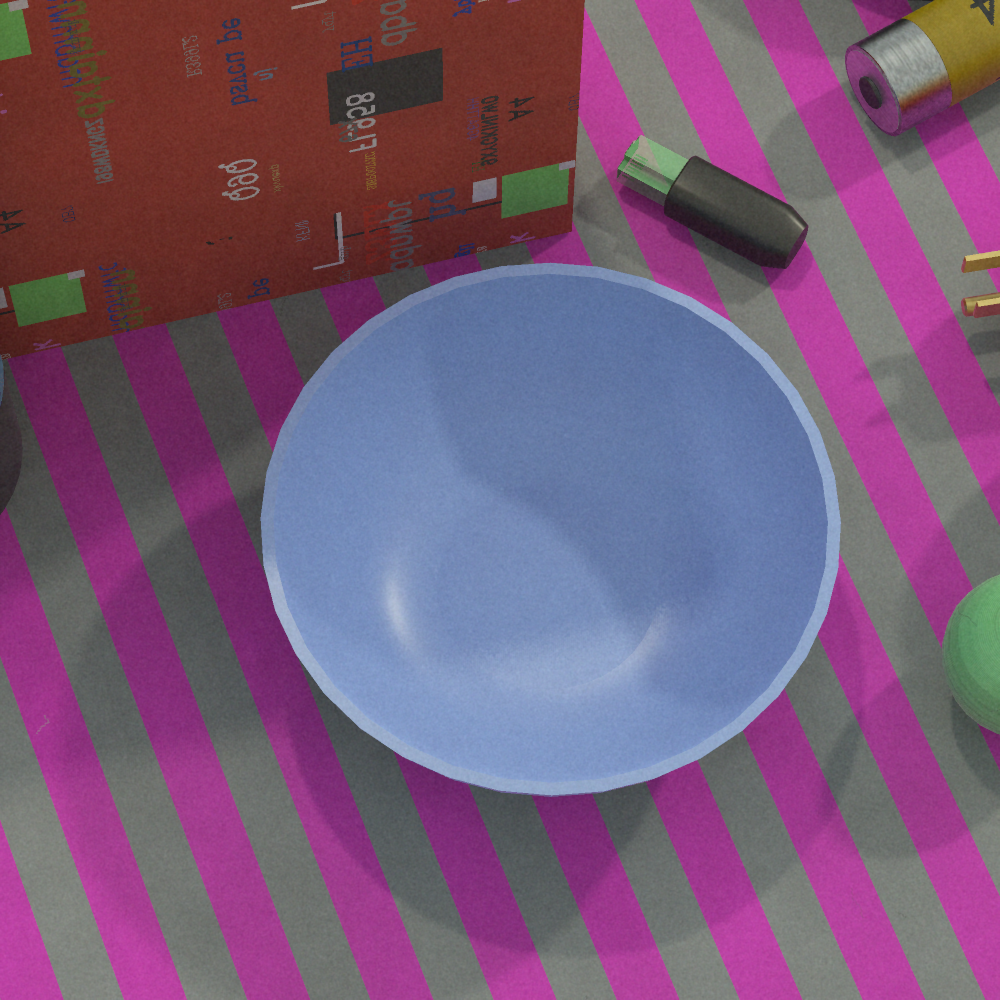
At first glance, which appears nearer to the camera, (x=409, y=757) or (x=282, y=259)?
(x=409, y=757)

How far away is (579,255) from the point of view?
91.3 centimetres

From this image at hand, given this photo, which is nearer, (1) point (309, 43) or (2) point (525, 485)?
(1) point (309, 43)

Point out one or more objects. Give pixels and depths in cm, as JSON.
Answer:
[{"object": "plug", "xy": [715, 203], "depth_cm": 90.4}, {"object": "battery", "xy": [925, 62], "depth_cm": 90.8}]

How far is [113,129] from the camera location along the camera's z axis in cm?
81.2

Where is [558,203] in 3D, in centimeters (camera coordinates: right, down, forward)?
(1.5, -7.4, 89.9)

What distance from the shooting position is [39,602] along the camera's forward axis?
87.3 centimetres

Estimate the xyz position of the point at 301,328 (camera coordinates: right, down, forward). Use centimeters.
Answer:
(-5.0, -4.3, 90.4)

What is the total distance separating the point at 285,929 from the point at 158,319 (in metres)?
0.162

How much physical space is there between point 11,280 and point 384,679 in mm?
132

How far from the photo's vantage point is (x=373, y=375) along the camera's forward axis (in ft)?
2.832

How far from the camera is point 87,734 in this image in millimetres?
859

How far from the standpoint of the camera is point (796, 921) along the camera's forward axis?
2.763 feet

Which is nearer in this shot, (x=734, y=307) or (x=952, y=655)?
(x=952, y=655)

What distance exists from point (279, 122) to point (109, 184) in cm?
4.3

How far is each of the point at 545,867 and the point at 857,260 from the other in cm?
18.1

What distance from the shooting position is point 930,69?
35.76 inches

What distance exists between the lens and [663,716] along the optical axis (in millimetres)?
849
